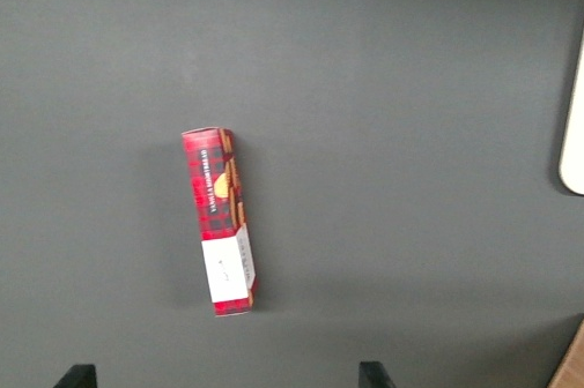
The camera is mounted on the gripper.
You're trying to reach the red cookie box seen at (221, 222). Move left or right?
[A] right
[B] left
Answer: B
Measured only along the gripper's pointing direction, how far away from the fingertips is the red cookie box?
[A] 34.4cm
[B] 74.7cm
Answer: A
